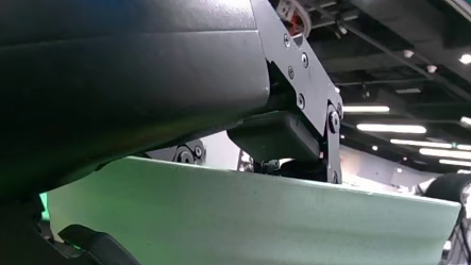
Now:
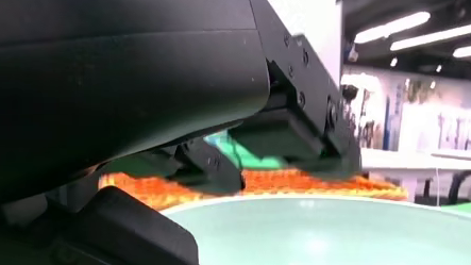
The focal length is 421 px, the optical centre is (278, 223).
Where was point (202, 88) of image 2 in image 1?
on the gripper
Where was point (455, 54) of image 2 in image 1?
[358, 127]
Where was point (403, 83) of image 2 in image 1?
hidden
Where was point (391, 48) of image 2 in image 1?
hidden
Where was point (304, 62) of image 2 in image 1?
on the gripper
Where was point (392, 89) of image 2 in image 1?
hidden
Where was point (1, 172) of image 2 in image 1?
on the gripper
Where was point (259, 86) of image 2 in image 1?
on the gripper
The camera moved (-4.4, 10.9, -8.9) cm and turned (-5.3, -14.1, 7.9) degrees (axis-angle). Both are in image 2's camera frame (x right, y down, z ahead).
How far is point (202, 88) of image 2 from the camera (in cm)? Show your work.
Match in image 1: it moves with the camera, so can't triangulate
Depth ≈ 6.8 cm
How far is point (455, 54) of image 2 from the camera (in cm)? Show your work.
Match in image 1: (358, 127)
Lens distortion: small
With the camera's turn undone = (358, 127) rotated by (5.3, 14.1, -7.9) degrees = (458, 56)
Shift in x = 458 - 455 = 3 px, too small to triangulate
Depth ≈ 556.5 cm
